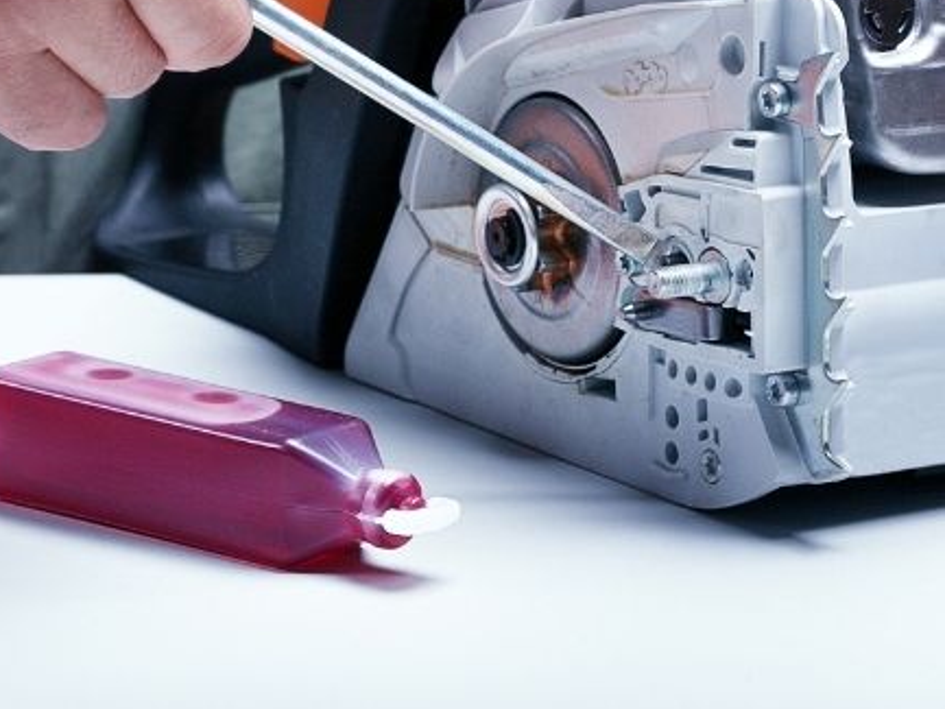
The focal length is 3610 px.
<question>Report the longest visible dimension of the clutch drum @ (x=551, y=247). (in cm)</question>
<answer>6.9 centimeters</answer>
